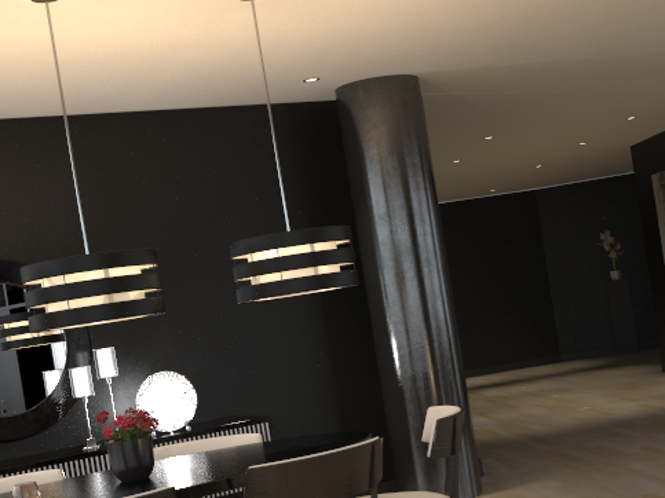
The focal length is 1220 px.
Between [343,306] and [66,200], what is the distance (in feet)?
6.39

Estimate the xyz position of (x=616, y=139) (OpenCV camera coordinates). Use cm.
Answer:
(316, -122, 1353)

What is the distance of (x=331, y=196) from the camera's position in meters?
8.23

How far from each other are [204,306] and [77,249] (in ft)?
2.83

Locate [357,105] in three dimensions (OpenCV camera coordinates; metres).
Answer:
(0.16, -0.90, 7.77)

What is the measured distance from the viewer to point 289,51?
6647 millimetres

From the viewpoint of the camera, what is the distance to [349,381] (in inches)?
320

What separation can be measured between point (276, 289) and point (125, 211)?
2.70 m

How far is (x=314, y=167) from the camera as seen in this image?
26.9ft

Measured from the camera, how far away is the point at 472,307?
18.7 metres

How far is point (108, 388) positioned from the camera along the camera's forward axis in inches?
290

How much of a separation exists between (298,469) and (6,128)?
3697 millimetres

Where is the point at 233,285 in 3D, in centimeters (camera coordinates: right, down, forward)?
(-63, 24, 783)

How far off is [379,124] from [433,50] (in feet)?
2.39

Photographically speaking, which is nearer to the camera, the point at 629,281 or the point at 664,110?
the point at 664,110

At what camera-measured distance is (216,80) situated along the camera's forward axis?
23.4 ft

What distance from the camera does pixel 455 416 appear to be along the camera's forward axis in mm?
5189

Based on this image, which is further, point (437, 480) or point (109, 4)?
point (437, 480)

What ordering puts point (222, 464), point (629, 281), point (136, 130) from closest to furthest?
point (222, 464) → point (136, 130) → point (629, 281)

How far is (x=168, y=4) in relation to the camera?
5.38m

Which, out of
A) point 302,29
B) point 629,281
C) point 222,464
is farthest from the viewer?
point 629,281

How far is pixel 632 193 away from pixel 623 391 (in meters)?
6.45

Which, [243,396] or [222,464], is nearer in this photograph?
[222,464]
